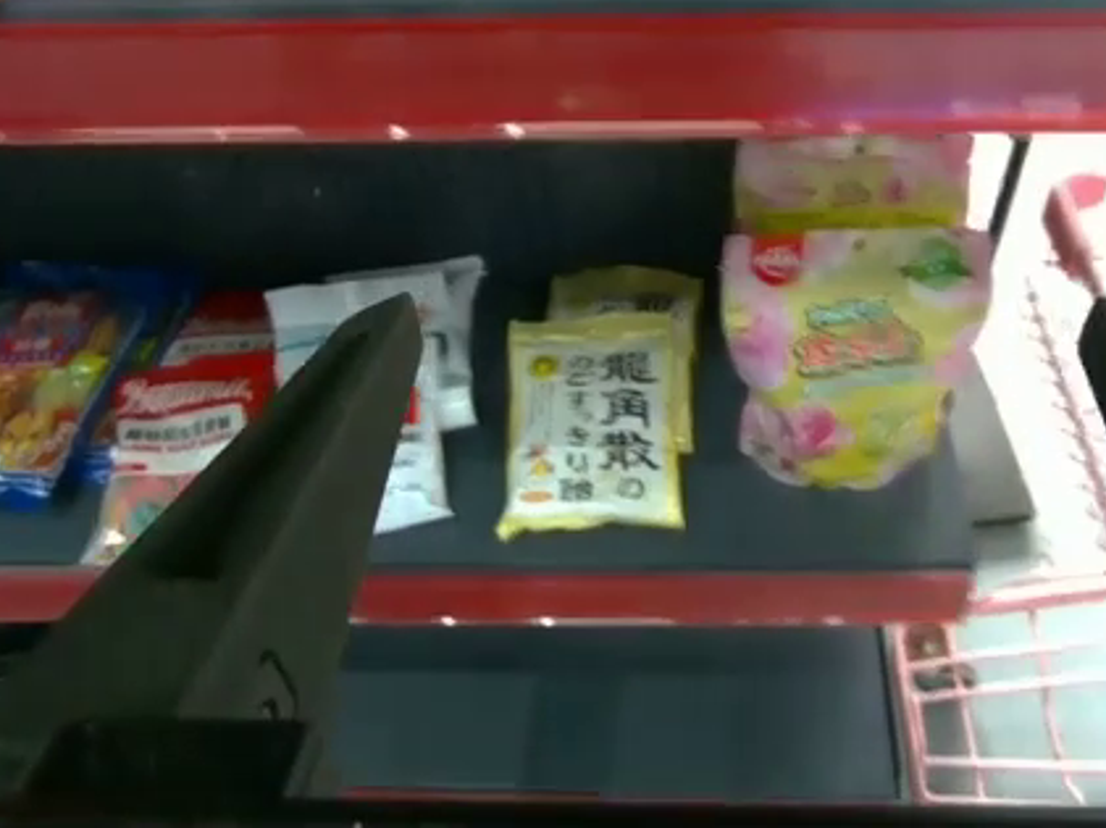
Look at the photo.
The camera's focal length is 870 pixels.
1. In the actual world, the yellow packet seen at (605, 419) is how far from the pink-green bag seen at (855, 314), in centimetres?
20.8
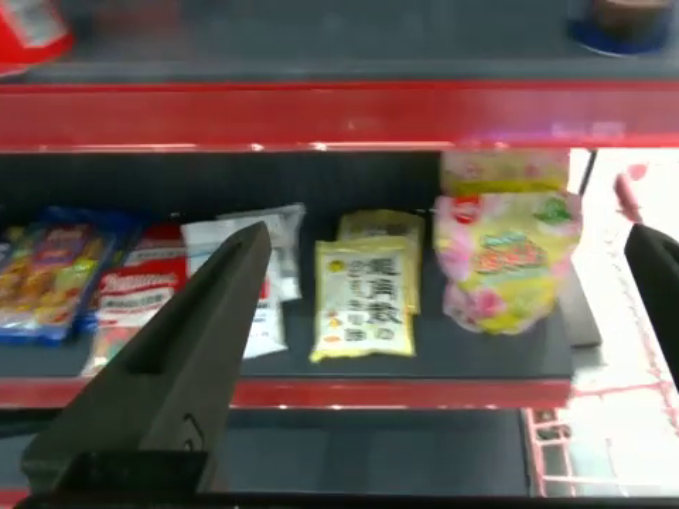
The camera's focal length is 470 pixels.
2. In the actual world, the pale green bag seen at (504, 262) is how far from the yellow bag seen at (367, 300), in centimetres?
19.5
